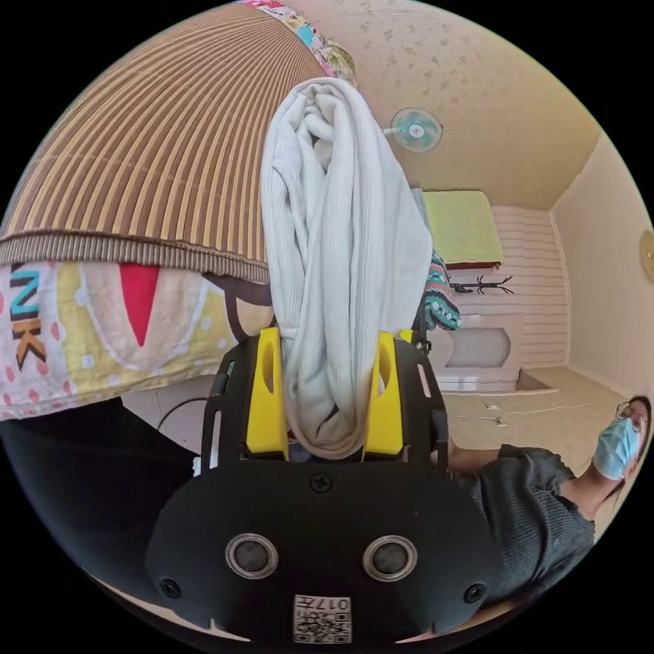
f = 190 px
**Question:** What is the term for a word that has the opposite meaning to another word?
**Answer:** Such a word is called an antonym.

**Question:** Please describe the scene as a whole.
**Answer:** The wide, circular view shows an indoor room with pale walls, a wall-mounted fan and a door in the background. A brown striped mat and a colourful printed fabric lie on the left, while a pale folded cloth is gripped in the centre. A person wearing a dark top, glasses and a light blue face mask is visible at the lower right.

**Question:** which is nearer, point (472, 355) or the green cloth @ (460, 224)
**Answer:** green cloth @ (460, 224)

**Question:** Checking: how far is the green cloth @ (460, 224) from point (489, 379) in cm?
**Answer:** 190

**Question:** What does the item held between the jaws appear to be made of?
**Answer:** Soft woven or knitted fabric

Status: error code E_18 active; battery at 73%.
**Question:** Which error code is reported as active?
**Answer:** E_18

**Question:** From this vantage point, how far off is point (479, 325) in cm?
**Answer:** 196

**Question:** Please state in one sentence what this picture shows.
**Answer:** A black and yellow gripper holds a folded, pale piece of fabric in a room, with a striped mat to the left and a masked person to the right.

